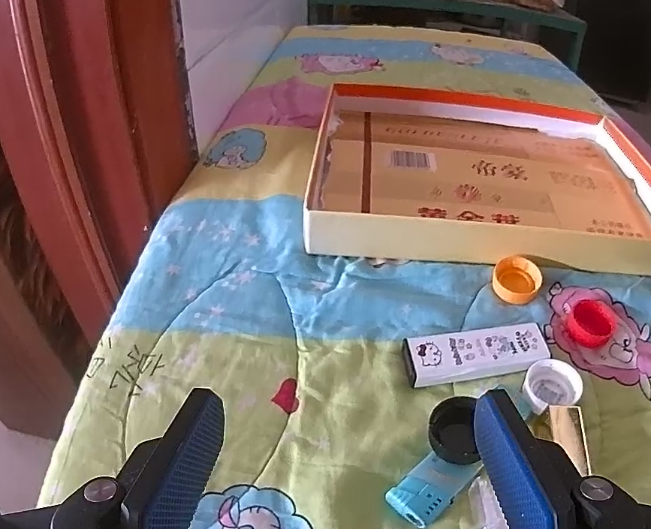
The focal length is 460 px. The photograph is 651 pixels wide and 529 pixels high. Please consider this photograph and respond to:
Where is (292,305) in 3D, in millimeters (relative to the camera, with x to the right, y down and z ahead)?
(-19, 23, 262)

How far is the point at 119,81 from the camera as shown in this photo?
27.5cm

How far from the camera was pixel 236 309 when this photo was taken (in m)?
0.259

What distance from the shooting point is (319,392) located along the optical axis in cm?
21.7

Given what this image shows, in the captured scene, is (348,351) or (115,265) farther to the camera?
(115,265)

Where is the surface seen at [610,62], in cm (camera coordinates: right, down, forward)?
(144.9, -105.9, 189.9)

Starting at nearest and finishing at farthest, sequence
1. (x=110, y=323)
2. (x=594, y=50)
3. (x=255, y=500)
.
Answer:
(x=255, y=500) → (x=110, y=323) → (x=594, y=50)

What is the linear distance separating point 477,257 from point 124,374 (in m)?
0.220

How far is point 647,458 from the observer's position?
0.178 metres

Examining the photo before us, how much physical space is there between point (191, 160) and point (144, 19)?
0.140m

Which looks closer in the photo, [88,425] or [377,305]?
[88,425]

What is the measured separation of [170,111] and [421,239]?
0.219 metres

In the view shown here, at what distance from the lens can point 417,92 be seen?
436 mm

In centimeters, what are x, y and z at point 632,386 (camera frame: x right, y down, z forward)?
(17.1, 6.8, 21.2)

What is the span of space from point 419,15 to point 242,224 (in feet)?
6.106

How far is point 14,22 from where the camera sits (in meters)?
0.231

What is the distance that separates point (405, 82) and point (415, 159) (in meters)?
0.222

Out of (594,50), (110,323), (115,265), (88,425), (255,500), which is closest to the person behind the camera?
(255,500)

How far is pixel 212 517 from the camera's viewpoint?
17.0 centimetres

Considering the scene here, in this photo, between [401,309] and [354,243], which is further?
[354,243]

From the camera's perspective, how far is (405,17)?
1.757 meters

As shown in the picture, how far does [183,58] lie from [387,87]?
0.660 ft

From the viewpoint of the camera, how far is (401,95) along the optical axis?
1.441 feet
